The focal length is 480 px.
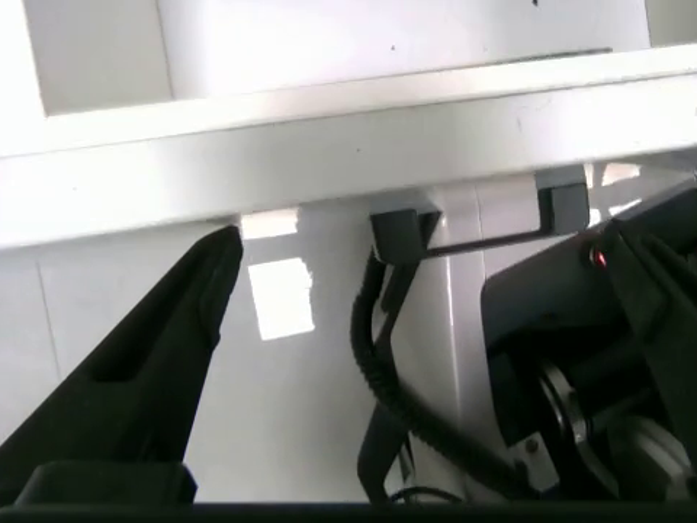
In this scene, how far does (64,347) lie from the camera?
23.45 inches

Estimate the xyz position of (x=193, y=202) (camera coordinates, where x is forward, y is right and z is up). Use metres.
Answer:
(0.144, -0.045, 0.017)

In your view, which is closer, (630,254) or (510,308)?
(630,254)

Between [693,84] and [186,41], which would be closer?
[693,84]

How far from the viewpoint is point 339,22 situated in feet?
0.897

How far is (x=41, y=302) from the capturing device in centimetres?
58.6

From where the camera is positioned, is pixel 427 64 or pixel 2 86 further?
pixel 427 64

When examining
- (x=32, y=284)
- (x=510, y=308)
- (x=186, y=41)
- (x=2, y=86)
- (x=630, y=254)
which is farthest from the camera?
(x=32, y=284)

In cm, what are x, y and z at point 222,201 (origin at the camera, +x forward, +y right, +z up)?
(14.4, -3.7, 1.8)

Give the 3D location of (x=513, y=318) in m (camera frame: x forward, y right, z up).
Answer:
(0.440, 0.156, -0.055)

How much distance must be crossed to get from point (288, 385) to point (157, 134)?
1.689 feet

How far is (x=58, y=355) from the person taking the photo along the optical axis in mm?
598

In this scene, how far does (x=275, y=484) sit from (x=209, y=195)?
57.6 centimetres

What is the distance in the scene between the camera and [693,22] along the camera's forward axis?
25.2cm

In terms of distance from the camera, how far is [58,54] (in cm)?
15.5

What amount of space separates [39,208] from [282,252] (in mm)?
455

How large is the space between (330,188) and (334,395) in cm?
51.4

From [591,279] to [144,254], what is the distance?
0.491 metres

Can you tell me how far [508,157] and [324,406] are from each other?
527 mm

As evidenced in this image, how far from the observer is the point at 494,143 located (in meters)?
0.148

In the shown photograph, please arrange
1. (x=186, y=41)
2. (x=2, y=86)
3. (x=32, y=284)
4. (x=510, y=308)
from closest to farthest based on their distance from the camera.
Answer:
(x=2, y=86) → (x=186, y=41) → (x=510, y=308) → (x=32, y=284)

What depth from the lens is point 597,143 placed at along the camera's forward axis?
150mm

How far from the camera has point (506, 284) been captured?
1.417 feet
